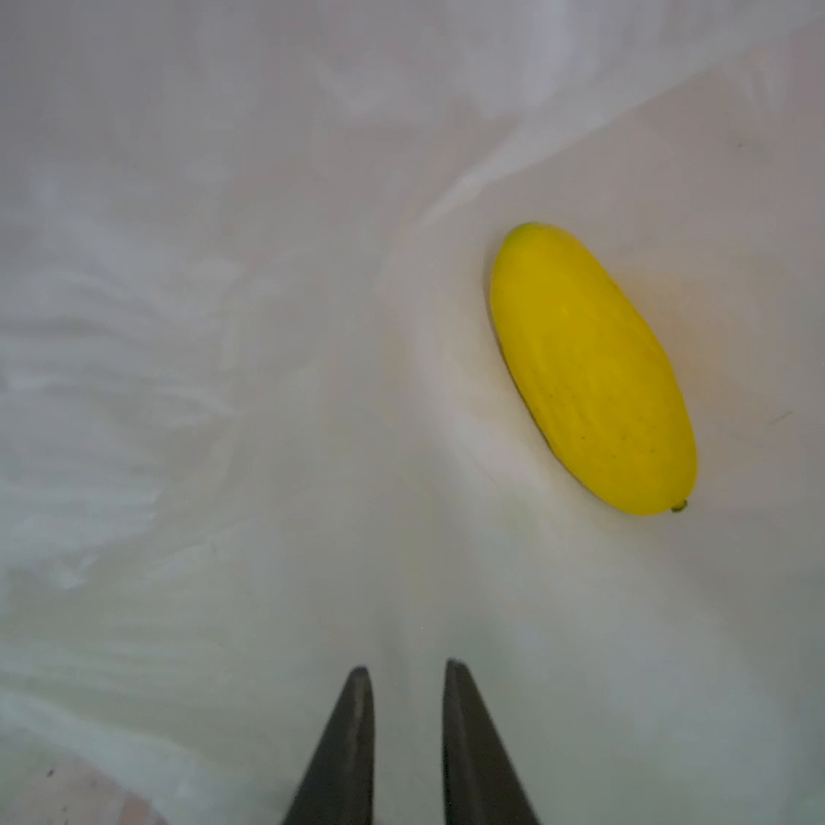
More than 10 centimetres wide: is that true of the yellow oblong plastic fruit? True or false?
=> false
Looking at this picture, how long is the yellow oblong plastic fruit? Round it.
=> about 12 centimetres
Could you check which is nearer to the camera, the plastic bag or the yellow oblong plastic fruit?
=> the plastic bag
